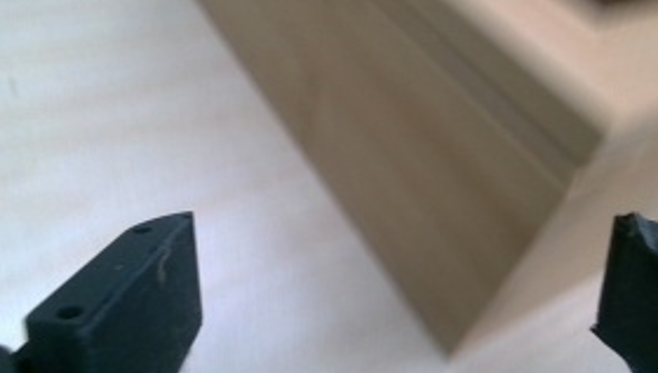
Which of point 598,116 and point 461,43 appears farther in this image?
point 461,43

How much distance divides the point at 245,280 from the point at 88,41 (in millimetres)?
136

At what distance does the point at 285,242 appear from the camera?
162 millimetres

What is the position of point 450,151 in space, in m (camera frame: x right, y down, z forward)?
(0.028, -0.008, 0.117)

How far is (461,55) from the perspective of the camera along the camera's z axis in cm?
10.4

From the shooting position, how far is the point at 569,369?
14.3 centimetres

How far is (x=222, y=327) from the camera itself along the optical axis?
0.140m

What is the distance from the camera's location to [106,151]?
180 mm

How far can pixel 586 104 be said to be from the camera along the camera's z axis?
0.275 feet

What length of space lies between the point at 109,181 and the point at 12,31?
9.9 centimetres

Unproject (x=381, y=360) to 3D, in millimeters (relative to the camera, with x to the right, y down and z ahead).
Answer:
(15, 48, 138)

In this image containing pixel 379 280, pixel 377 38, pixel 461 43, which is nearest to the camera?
pixel 461 43

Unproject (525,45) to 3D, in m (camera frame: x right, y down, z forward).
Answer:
(0.036, -0.026, 0.092)

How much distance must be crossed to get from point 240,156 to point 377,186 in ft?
0.192

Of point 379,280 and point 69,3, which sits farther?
point 69,3

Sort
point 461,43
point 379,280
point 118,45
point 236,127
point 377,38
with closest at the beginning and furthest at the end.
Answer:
point 461,43, point 377,38, point 379,280, point 236,127, point 118,45

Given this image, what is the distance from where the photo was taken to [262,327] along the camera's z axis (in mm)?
142

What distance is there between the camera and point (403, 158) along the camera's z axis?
0.135 metres

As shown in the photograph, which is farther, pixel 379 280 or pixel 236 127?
pixel 236 127

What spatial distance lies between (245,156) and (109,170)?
0.150 feet

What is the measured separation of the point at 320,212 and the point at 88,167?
79 mm

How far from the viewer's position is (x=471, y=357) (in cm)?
14.2

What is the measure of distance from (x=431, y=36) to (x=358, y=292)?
7.8 centimetres
